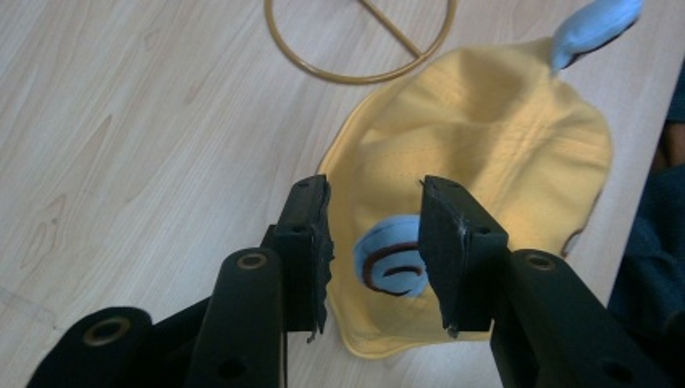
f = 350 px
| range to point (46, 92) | 30 centimetres |
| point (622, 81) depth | 28 centimetres |
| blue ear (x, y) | (391, 262) |
